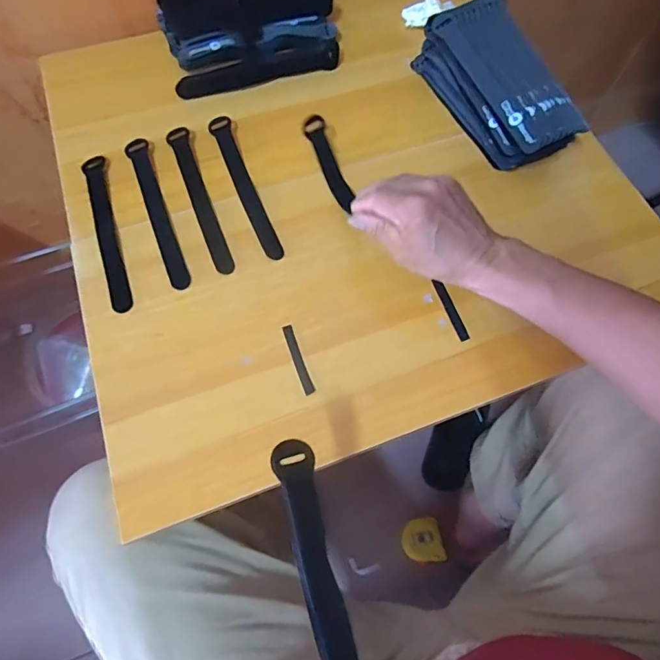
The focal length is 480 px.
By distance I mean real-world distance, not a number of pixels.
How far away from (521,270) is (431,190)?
0.319ft

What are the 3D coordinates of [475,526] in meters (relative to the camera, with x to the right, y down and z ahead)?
(0.232, 0.312, 0.754)

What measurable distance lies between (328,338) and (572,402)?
282 mm

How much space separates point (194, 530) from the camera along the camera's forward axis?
421 mm

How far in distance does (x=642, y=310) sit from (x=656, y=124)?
1.09 meters

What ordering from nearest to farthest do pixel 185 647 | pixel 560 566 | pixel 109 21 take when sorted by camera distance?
1. pixel 185 647
2. pixel 560 566
3. pixel 109 21

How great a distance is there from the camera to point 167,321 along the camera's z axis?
1.502 ft

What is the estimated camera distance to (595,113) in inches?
46.51

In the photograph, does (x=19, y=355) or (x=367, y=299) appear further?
(x=19, y=355)

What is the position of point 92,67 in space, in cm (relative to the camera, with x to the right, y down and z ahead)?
(-28.6, -31.8, 58.6)

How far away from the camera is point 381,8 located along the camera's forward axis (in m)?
0.64

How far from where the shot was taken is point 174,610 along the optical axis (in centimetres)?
38.6

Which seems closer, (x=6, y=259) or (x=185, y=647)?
(x=185, y=647)

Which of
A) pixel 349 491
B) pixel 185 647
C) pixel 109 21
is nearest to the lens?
pixel 185 647

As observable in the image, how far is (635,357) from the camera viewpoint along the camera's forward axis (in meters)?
0.33

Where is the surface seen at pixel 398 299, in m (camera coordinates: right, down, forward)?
(0.068, -0.031, 0.469)

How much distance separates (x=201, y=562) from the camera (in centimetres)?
41.3

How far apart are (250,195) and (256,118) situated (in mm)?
109

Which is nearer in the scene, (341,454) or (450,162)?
(341,454)

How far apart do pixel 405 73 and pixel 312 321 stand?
13.97 inches

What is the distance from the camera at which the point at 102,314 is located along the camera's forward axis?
0.46m

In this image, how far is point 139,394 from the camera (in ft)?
1.39

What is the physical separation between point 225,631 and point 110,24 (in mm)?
695
